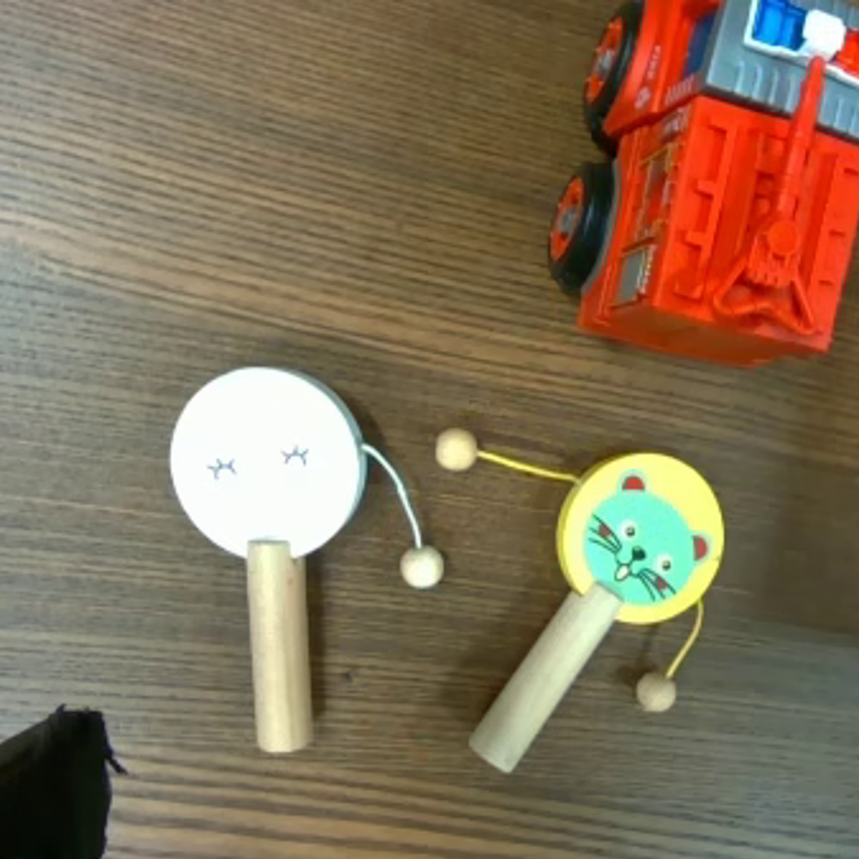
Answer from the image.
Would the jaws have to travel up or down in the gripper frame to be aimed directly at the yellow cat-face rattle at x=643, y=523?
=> down
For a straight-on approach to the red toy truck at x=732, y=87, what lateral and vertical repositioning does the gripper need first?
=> 5cm right, then 7cm up
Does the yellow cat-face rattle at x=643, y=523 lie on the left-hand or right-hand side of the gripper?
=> right
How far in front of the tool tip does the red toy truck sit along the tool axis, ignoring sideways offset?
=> 12cm
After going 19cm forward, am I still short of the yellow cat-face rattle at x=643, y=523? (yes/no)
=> no
